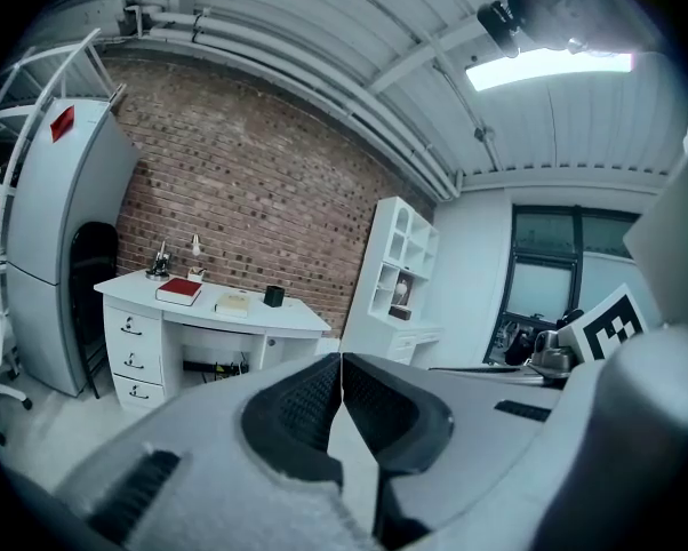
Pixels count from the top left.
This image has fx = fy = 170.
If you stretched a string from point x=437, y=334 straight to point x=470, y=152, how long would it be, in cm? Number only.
227.5

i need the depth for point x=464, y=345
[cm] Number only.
175.4

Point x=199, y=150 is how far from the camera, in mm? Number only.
828

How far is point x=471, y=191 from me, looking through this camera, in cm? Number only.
203.8

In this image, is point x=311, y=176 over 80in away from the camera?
no

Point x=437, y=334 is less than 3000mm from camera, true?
yes

